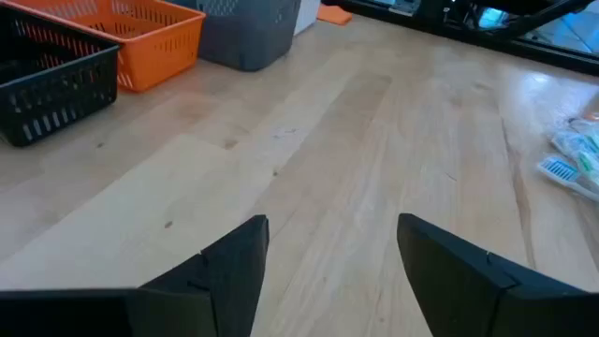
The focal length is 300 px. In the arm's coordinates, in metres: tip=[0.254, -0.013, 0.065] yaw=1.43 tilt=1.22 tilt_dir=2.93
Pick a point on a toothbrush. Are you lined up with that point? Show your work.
Toothbrush: at (554, 167)
Where the gripper would land, going straight down: (294, 316)
Offset right in the image ≈ 0.230 m
Offset up in the image ≈ 0.139 m
Image right, in the arm's axes = (cos(yaw), sin(yaw)) = (cos(1.43), sin(1.43)) = (0.140, 0.990)
Image up, in the arm's axes = (-sin(yaw), cos(yaw)) = (-0.990, 0.140)
Move = offset right · image right + offset up · image up = 0.230 · (0.140, 0.990) + 0.139 · (-0.990, 0.140) = (-0.105, 0.247) m
Goal = tip + move = (0.254, -0.013) + (-0.105, 0.247) = (0.149, 0.234) m
Distance to move = √((-0.105)² + 0.247²) = 0.268 m
Lined up (within 0.02 m)? 0.268 ≥ 0.02, so no
